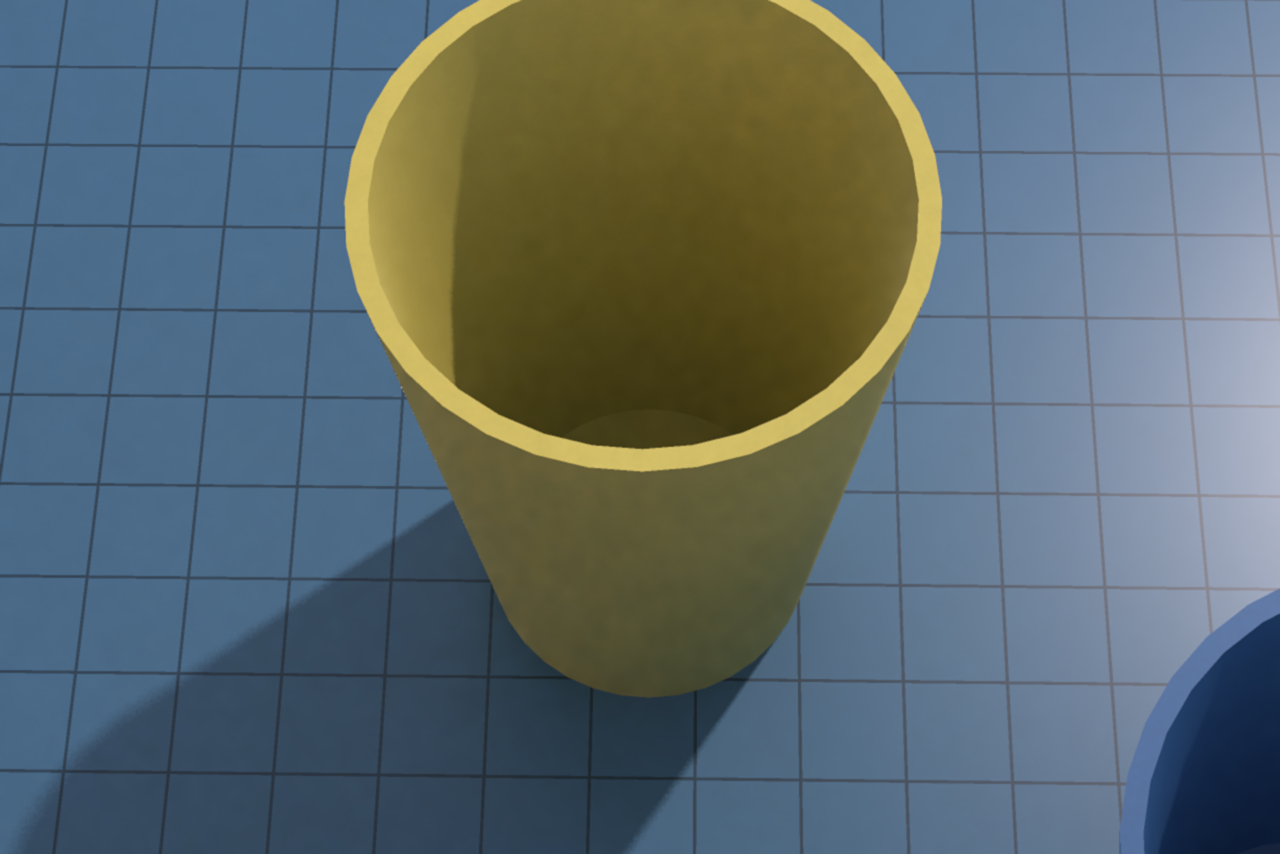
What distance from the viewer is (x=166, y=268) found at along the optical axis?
0.452m

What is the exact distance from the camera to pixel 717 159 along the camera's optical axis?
0.372m

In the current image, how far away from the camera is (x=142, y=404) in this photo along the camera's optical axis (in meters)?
0.440

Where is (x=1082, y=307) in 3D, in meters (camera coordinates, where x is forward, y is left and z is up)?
(0.447, -0.078, 0.021)

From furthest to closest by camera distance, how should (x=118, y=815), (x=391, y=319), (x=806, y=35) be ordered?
(x=118, y=815) → (x=806, y=35) → (x=391, y=319)

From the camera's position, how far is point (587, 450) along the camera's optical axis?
1.017 ft

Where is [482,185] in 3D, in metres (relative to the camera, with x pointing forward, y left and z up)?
(0.364, 0.023, 0.035)

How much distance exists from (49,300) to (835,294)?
15.4 cm

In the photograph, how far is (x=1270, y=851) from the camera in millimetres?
399

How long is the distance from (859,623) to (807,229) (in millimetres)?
80

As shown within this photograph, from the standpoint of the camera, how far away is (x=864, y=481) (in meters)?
0.432

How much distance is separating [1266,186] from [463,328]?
0.162 m

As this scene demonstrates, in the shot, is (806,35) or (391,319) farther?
(806,35)

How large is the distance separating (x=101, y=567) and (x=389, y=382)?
59 mm

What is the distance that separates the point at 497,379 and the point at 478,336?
0.051 feet

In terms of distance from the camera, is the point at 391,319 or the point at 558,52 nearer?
the point at 391,319

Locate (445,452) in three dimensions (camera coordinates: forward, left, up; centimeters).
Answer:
(33.8, 2.6, -0.3)

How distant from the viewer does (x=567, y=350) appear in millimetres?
412

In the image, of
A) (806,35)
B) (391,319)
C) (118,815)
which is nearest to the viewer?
(391,319)

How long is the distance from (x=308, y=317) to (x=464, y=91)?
0.110 m

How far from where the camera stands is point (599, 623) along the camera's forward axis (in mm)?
377

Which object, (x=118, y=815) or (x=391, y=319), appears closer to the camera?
(x=391, y=319)

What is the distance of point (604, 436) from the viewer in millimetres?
432
